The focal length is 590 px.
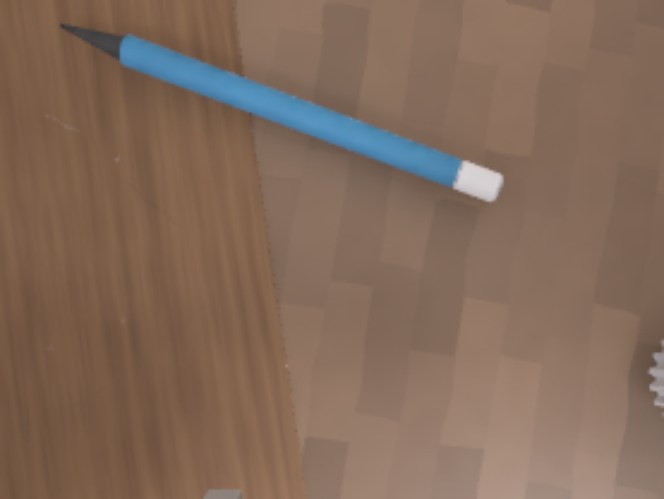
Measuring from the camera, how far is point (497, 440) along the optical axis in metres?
0.170

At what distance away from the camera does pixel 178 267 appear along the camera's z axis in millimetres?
182

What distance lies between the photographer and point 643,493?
6.54 inches

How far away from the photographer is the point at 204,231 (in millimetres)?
184

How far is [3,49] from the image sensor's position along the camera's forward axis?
19.5 cm

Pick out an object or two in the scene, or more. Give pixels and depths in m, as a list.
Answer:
- pen [293,113]: 0.181 m

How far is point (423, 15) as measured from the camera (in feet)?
0.643

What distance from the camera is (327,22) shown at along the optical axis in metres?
0.196
